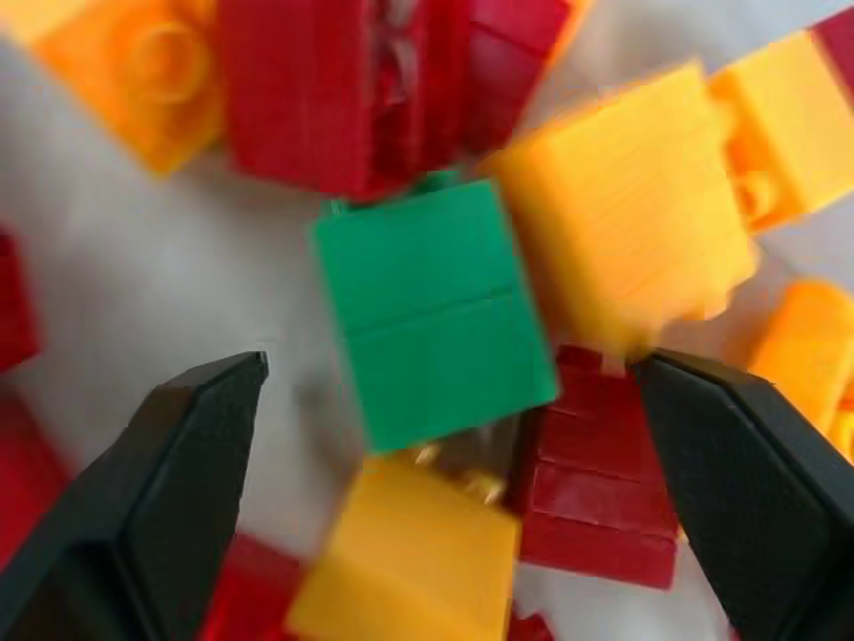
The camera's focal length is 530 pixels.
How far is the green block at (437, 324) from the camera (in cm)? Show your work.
Actual size: about 4.1 cm
Opposite edges: (399, 197), (468, 427)
Apparent size = sqrt((468 - 399)^2 + (427 - 197)^2) = 240 px
Depth = focal length * actual size / apparent size = 530 * 4.1 / 240 = 9.1 cm
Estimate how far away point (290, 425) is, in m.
0.111
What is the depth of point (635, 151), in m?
0.090
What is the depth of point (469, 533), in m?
0.098
